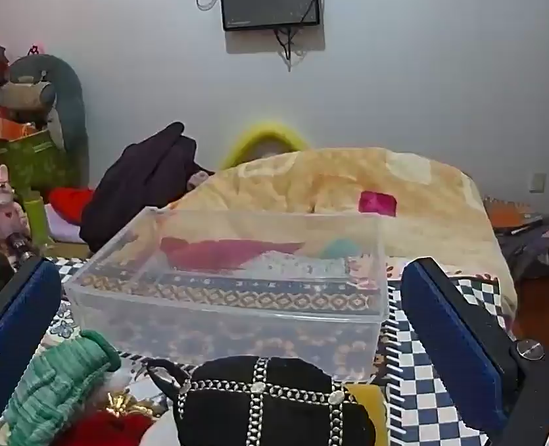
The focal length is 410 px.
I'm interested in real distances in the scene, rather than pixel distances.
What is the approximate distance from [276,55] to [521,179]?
49.59 inches

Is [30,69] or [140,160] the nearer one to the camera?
[140,160]

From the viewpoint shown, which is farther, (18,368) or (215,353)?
(215,353)

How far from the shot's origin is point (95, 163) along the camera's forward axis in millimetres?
1903

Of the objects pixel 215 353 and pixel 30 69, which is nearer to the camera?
pixel 215 353

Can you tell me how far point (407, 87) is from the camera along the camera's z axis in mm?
1551

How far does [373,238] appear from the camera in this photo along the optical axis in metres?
0.40

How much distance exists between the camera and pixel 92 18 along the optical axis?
5.225 ft

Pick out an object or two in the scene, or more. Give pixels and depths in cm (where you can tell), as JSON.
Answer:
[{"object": "red-and-white Santa hat", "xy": [115, 445], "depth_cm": 22.7}, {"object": "black studded cap", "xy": [273, 423], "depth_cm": 21.0}, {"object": "clear plastic bin", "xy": [233, 293]}, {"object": "green knit glove", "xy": [56, 384], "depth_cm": 24.3}]

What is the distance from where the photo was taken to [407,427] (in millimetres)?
258

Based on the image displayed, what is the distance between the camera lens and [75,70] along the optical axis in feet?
5.60

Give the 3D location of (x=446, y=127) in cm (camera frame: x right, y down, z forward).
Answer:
(74.5, -37.5, 159.8)

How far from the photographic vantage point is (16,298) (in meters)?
0.08

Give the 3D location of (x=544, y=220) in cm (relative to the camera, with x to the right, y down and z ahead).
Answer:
(105.9, 3.9, 134.6)

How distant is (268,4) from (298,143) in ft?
1.93

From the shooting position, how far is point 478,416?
0.07 m

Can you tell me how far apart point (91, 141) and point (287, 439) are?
195.9 centimetres

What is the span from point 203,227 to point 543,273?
58.11 inches
